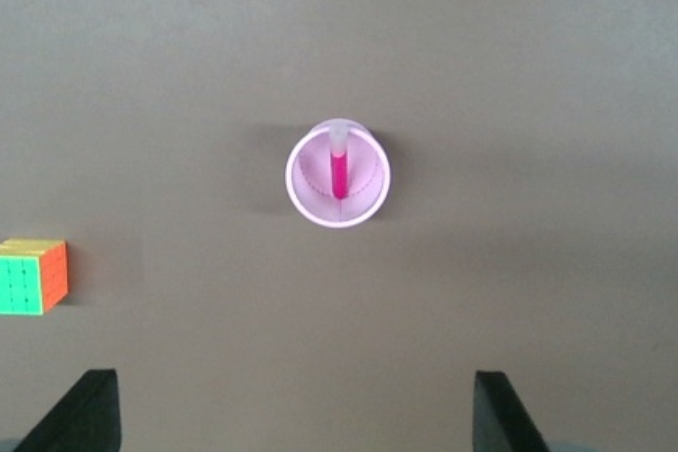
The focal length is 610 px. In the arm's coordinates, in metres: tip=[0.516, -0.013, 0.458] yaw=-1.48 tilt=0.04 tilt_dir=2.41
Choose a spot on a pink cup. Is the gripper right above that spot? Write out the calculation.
Pink cup: at (317, 204)
Where the gripper would land: (339, 191)
Offset right in the picture ≈ -0.021 m
Offset up in the picture ≈ -0.008 m
Picture right, in the arm's axes = (cos(yaw), sin(yaw)) = (cos(-1.48), sin(-1.48)) = (0.091, -0.996)
Picture up, in the arm's axes = (-sin(yaw), cos(yaw)) = (0.996, 0.091)
Move = offset right × picture right + offset up × picture up = -0.021 × (0.091, -0.996) + (-0.008) × (0.996, 0.091) = (-0.010, 0.020) m
Target = tip + move = (0.516, -0.013) + (-0.010, 0.020) = (0.506, 0.007) m
Distance to move = √((-0.010)² + 0.020²) = 0.022 m
Lined up (within 0.02 m)? 0.022 ≥ 0.02, so no
